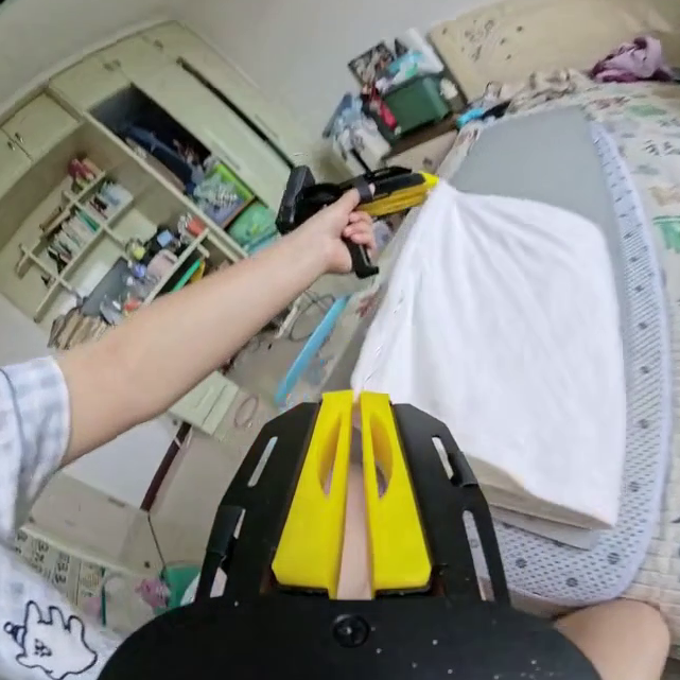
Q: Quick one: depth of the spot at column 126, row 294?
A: 165.1 centimetres
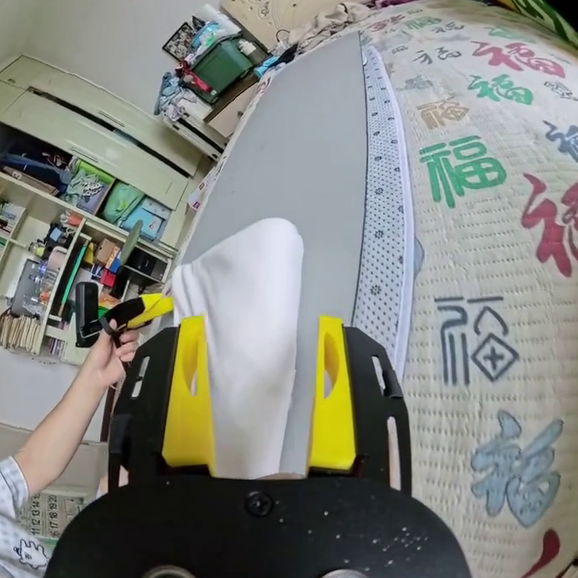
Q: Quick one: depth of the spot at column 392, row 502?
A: 3.9 centimetres
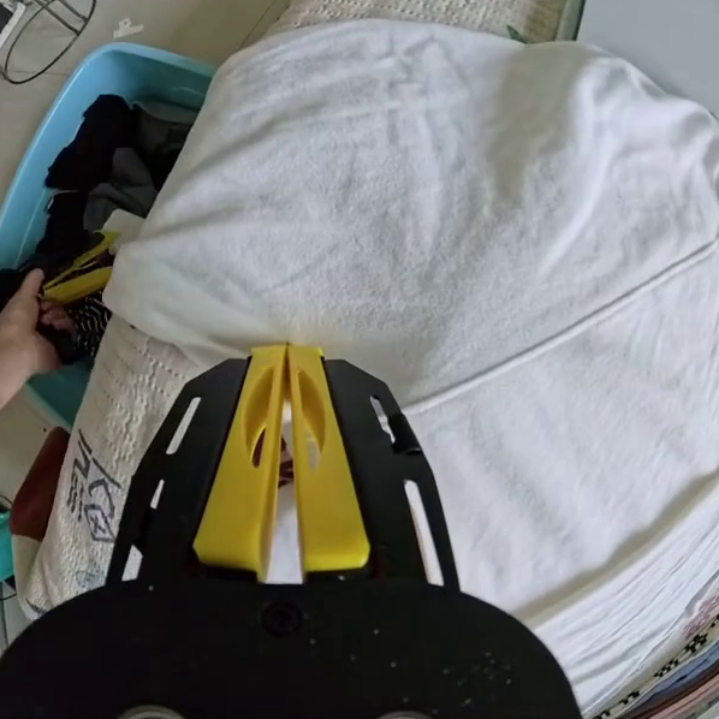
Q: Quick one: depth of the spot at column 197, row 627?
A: 3.9 centimetres
